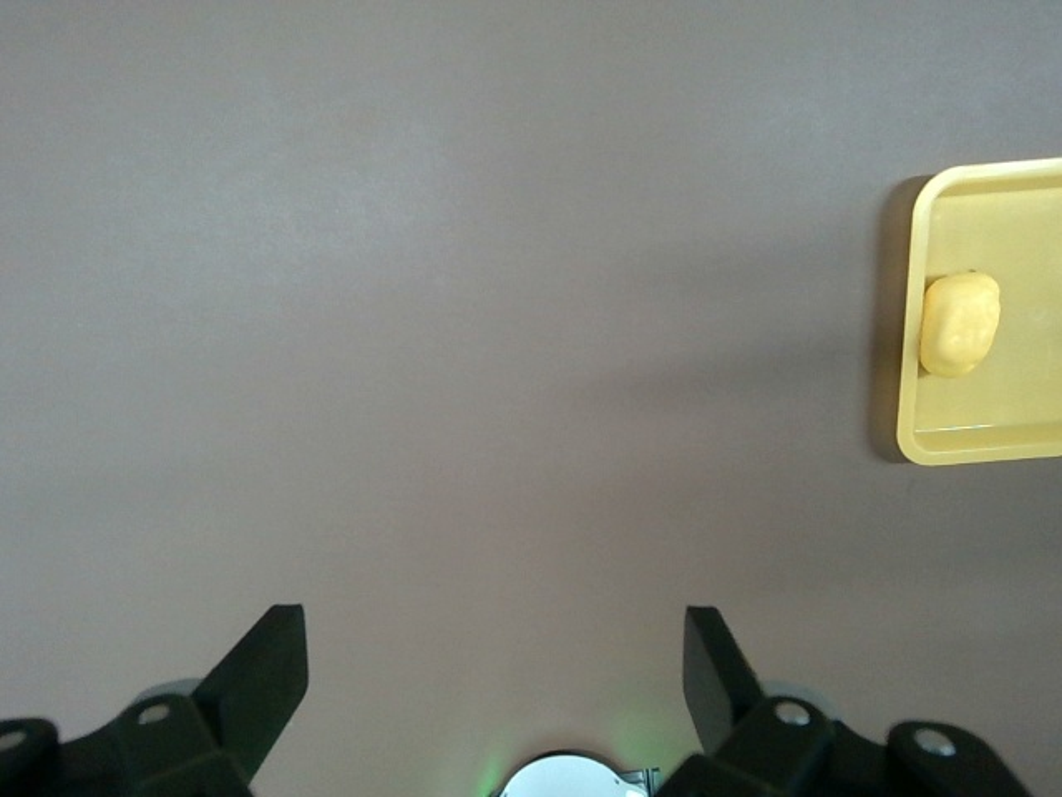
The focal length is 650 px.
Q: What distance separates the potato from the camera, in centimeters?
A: The camera is 54.2 centimetres from the potato.
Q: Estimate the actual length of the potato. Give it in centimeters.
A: About 9.1 centimetres, I think.
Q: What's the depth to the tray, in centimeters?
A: Approximately 60.1 centimetres.
